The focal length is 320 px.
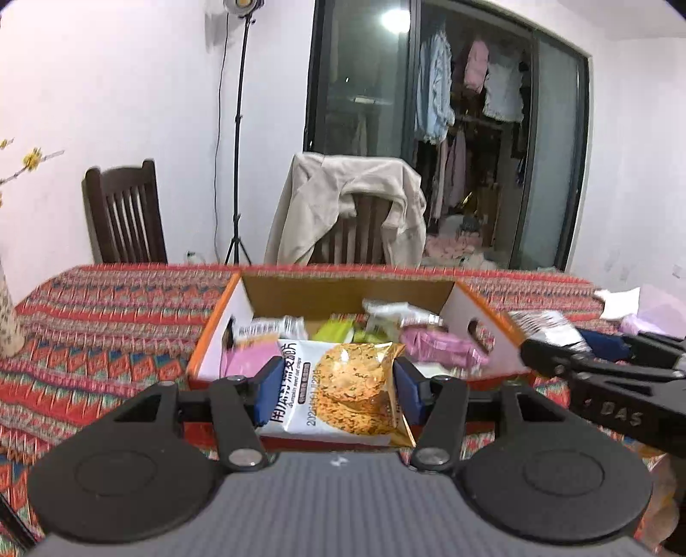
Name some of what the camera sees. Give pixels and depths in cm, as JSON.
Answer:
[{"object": "cookie packet", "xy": [343, 392], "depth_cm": 13.3}, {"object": "red patterned cloth", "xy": [107, 325], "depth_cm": 38.8}, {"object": "open cardboard box", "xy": [467, 309], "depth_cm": 42.4}]

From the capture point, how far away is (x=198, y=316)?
0.446 meters

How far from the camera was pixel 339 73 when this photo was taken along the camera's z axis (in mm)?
1694

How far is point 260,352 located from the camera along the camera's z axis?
29.9 centimetres

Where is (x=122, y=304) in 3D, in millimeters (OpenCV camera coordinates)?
(-366, 33, 448)

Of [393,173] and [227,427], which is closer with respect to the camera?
[227,427]

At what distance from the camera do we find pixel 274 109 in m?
1.590

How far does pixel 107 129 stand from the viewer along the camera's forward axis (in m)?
0.651

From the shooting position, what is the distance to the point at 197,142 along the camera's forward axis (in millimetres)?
1353

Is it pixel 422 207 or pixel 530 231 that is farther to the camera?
pixel 530 231

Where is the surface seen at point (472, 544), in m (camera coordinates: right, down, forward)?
(0.020, 0.040, 0.034)

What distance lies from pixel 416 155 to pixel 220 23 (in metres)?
2.268

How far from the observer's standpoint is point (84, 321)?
0.384 metres

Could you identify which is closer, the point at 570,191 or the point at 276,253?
the point at 276,253

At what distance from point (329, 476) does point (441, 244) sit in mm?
3642

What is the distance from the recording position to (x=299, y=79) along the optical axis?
5.174ft

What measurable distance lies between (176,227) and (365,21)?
1.721 metres

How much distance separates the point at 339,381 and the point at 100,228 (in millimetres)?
835
